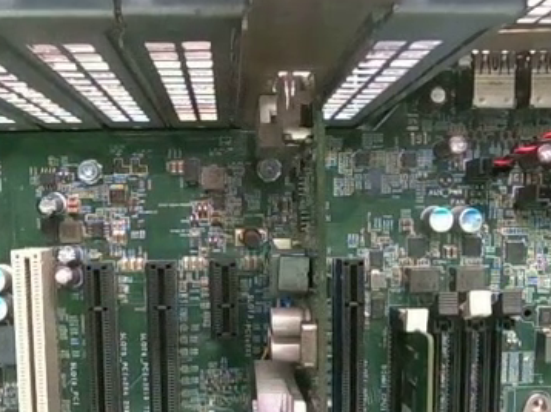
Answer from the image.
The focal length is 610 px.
Is the surface at (x=74, y=48) farther from the camera than the surface at (x=94, y=232)?
Options: No | Yes
No
Range to the surface at (x=245, y=275)?
Options: 16.0 inches | 7.9 inches
7.9 inches
From the surface at (x=408, y=222), how far is the surface at (x=245, y=275)?
Options: 9.7 inches | 20.1 inches | 2.2 inches | 4.7 inches
2.2 inches
If I'm looking through this camera, how far away is the surface at (x=408, y=222)?
Options: 8.1 inches | 15.8 inches | 4.1 inches
8.1 inches
depth from camera for the surface at (x=337, y=318)
Options: 7.8 inches | 19.5 inches | 12.3 inches | 30.7 inches
7.8 inches
Where along the depth axis is the surface at (x=168, y=411), counting from the camera?
Options: 14.1 inches | 7.7 inches | 4.2 inches
7.7 inches
